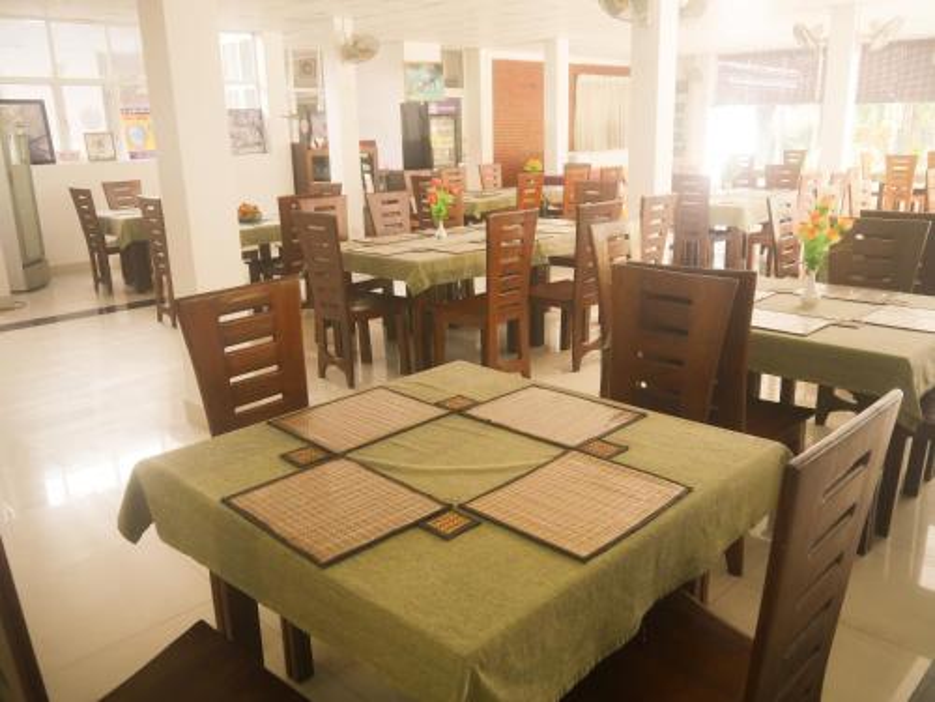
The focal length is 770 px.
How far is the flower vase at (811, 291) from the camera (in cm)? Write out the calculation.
Endpoints: (809, 270), (809, 307)
Physical size ≈ 14.3 cm
Apparent size = 307 - 270 = 37 px
Distance = focal length * physical size / apparent size = 770 * 14.3 / 37 = 297.6 cm
